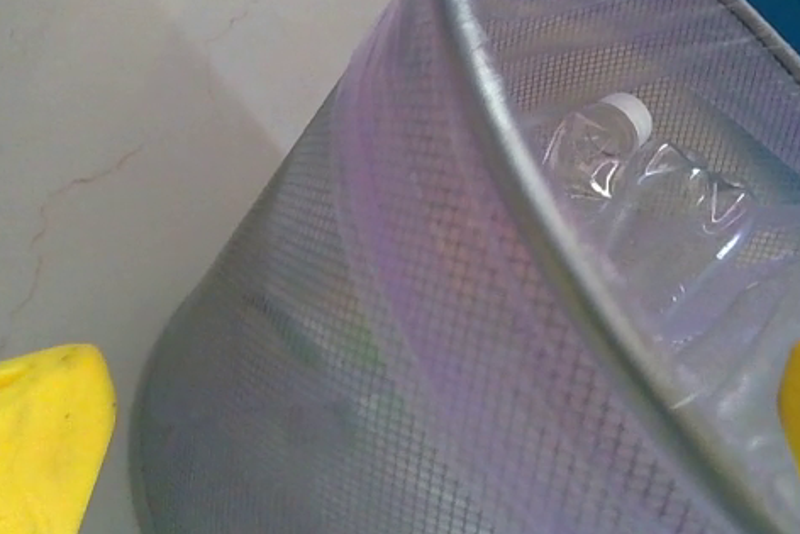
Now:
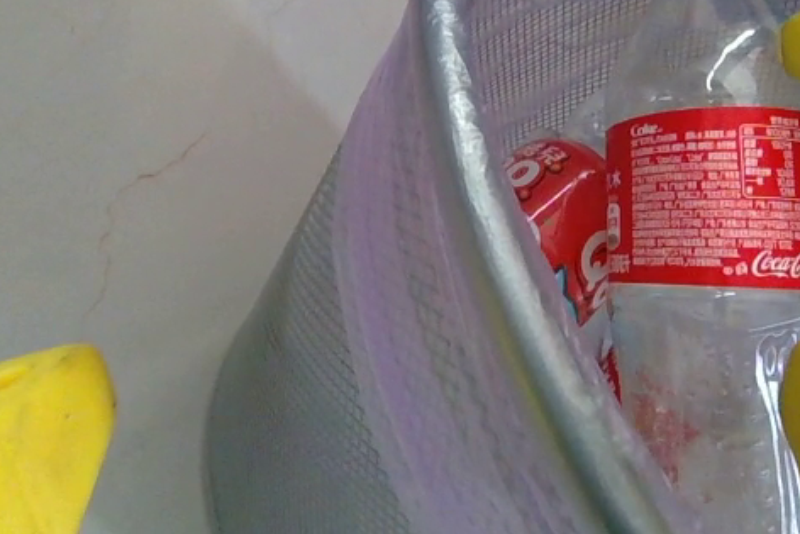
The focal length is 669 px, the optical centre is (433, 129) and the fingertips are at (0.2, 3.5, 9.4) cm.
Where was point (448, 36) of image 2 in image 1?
[468, 9]
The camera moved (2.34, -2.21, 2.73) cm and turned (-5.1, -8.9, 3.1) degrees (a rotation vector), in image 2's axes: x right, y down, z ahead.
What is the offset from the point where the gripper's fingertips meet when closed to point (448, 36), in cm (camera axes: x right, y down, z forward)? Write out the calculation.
Match in image 1: (468, 9)
Lens distortion: small
With the camera's turn undone = (468, 9) rotated by (5.1, 8.9, -3.1) degrees = (567, -61)
Disparity in x = 567 - 448 = 119 px
Pixels from centre = 567 - 433 = 134 px
Depth = (focal length * move right - pixels from centre * move ahead) / disparity = (669 * 2.34 - 134 * 2.73) / 119 = (1565.46 - 365.82) / 119 = 1199.64 / 119 = 10.1 cm
Right of the camera = (x - centre x) * depth / focal length = (448 - 433) * 10.1 / 669 = 0.2 cm
Down from the camera = (y - centre y) * depth / focal length = (36 - 129) * 10.1 / 669 = -1.4 cm
Offset = (right, down, depth) - fingertips = (0.2, -1.4, 10.1) - (0.2, 3.5, 9.4) = (0.0, -4.9, 0.7) cm
Between the fingers? no
